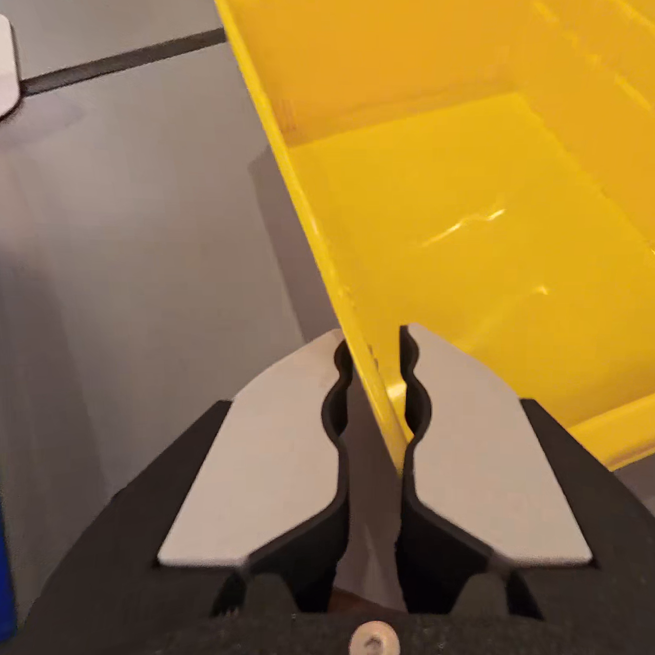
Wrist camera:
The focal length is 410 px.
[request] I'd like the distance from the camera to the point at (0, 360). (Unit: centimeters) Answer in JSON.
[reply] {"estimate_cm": 24.3}
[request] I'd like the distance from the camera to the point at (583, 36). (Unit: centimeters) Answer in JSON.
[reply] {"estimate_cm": 24.5}
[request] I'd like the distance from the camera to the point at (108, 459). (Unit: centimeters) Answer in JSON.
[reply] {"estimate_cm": 20.5}
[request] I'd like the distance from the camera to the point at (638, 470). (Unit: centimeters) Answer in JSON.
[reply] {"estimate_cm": 16.6}
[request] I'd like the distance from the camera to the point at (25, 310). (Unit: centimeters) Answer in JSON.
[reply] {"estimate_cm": 25.9}
